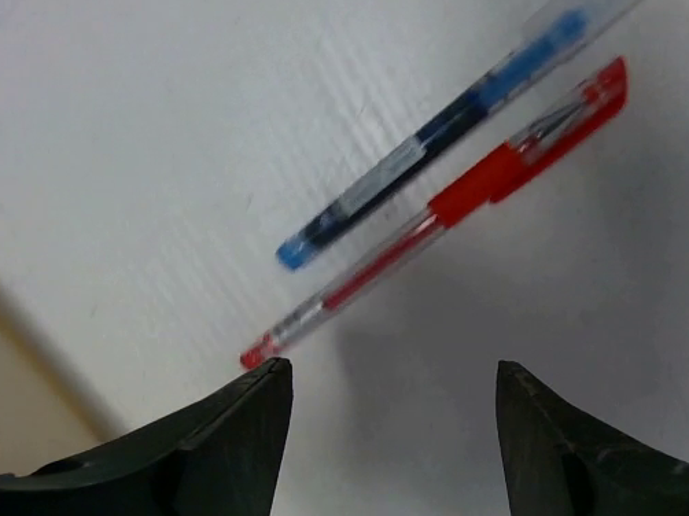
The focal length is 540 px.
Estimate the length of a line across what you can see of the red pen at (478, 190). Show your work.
Actual span ≈ 15.3 cm
Edge pixels: (246, 367), (626, 78)
Apparent span = √((626 - 246)² + (367 - 78)²) = 477 px
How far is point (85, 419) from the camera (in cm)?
20.7
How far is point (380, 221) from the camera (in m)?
0.172
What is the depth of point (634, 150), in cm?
15.6
